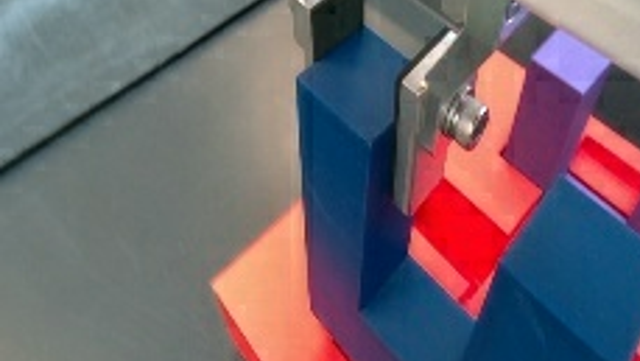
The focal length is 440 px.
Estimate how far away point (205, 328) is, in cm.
27.7
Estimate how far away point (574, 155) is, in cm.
25.9
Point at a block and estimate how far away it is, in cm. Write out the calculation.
Location: (565, 79)
Edges: (522, 98), (584, 122)
Span in pixels = sqrt((584 - 522)**2 + (122 - 98)**2) = 66 px
Actual span ~ 3.3 cm
Depth = focal length * actual span / span in pixels = 440 * 3.3 / 66 = 22.0 cm
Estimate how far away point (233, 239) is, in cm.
30.8
